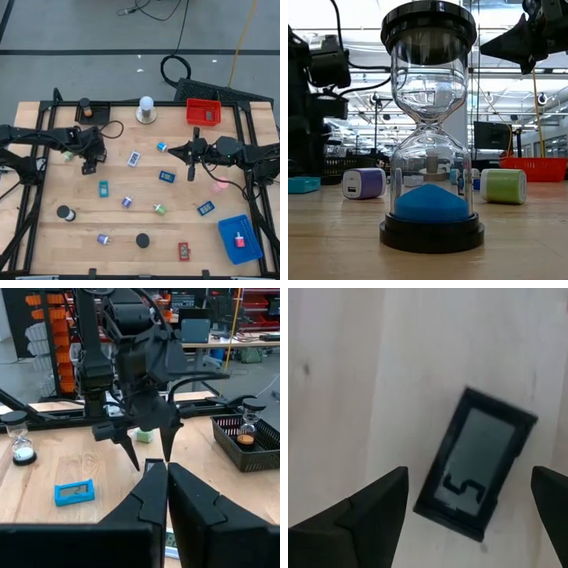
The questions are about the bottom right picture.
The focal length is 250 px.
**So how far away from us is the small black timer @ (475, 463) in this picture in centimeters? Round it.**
11 centimetres.

